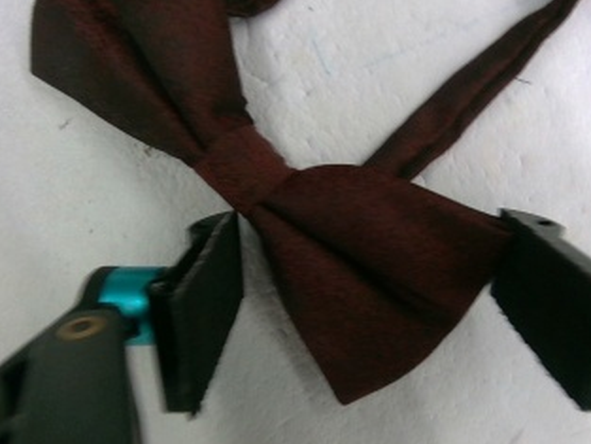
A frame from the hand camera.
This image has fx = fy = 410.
distant one of pixel (435, 118), pixel (248, 197): pixel (435, 118)
pixel (51, 248) z distance from camera: 4.2 inches
pixel (446, 367) camera depth: 4.2 inches
pixel (435, 118)–pixel (248, 197) distance: 2.2 inches
pixel (265, 254) distance from pixel (533, 21): 3.8 inches
